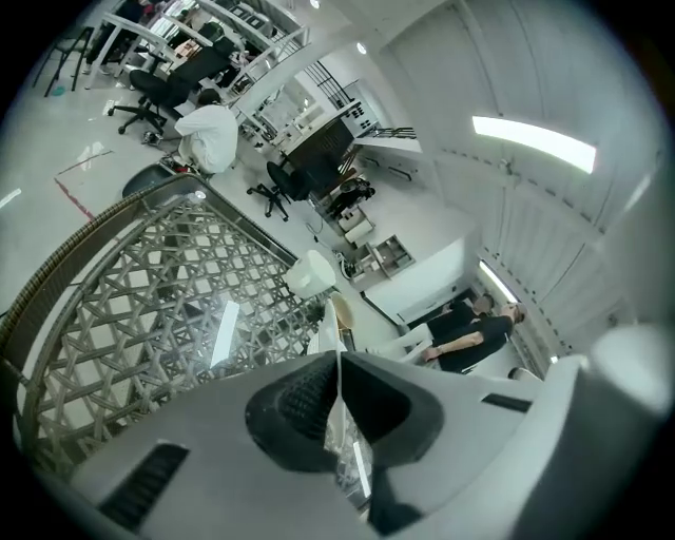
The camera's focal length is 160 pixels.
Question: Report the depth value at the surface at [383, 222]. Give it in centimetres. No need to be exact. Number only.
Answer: 401

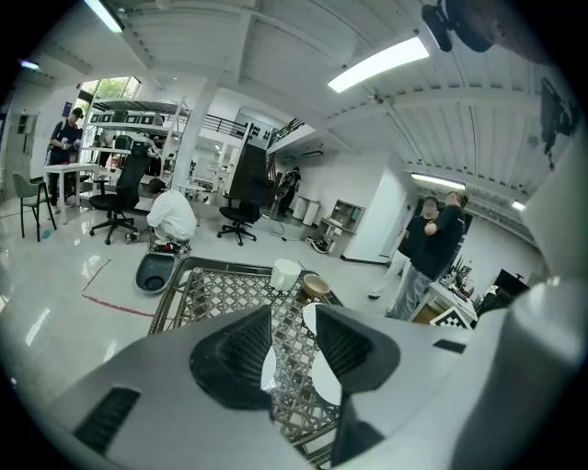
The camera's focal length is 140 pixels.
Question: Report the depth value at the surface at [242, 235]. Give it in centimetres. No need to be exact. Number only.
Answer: 252

